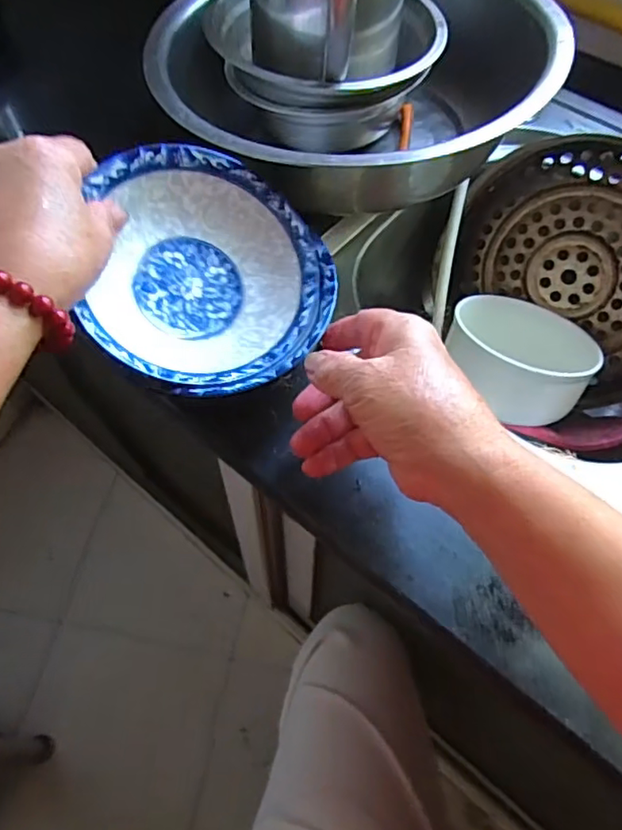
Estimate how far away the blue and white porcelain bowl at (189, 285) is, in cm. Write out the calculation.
Endpoints: (73, 310), (335, 310)
True size ≈ 16.3 cm
Apparent size = 335 - 73 = 262 px
Focal length ≈ 590 px
Distance from the camera = focal length · true size / apparent size = 590 · 16.3 / 262 = 36.7 cm
